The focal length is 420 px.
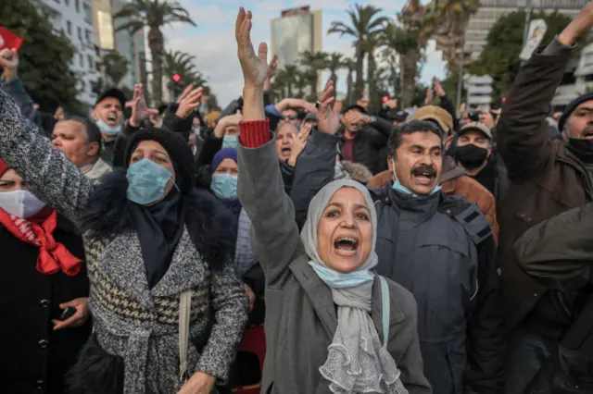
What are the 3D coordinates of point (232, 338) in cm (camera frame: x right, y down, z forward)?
(-33, 72, 215)

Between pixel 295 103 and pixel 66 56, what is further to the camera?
pixel 66 56

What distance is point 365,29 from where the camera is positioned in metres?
29.1

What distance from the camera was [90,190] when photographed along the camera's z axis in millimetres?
2113

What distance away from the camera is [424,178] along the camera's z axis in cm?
235

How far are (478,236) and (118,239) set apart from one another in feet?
6.02

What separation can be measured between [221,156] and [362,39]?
94.0ft

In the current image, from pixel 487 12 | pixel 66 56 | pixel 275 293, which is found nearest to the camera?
pixel 275 293

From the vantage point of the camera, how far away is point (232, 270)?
7.45 feet

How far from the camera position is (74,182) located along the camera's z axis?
6.70 ft

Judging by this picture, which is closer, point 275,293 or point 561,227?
point 561,227

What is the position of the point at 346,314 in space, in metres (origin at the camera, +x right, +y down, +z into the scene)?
(0.20, 0.48, 1.71)

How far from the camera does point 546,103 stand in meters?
2.33

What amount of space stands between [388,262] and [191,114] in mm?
2087

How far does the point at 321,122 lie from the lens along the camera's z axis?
259 centimetres

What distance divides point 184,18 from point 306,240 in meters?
23.5

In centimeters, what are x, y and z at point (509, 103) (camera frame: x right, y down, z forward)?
(121, -54, 241)

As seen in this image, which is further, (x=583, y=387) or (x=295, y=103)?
(x=295, y=103)

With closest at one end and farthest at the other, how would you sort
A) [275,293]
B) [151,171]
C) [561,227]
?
[561,227], [275,293], [151,171]

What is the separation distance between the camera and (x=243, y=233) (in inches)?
113

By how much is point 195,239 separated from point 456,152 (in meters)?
2.81

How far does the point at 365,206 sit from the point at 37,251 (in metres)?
1.83

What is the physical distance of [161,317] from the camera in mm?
2025
